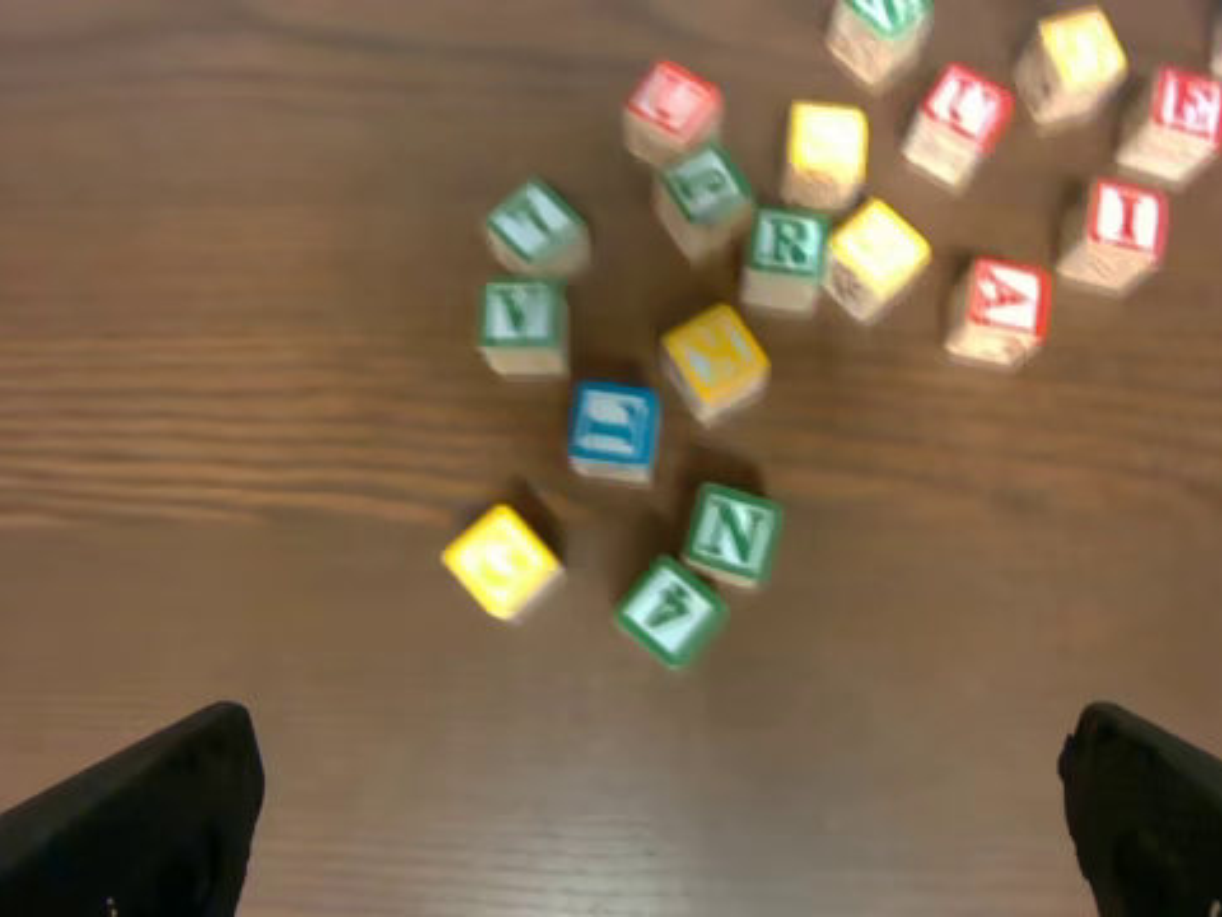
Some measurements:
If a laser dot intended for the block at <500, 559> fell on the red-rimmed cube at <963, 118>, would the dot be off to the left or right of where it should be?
right
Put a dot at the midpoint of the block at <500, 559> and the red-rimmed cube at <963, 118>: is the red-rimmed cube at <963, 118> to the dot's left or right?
right
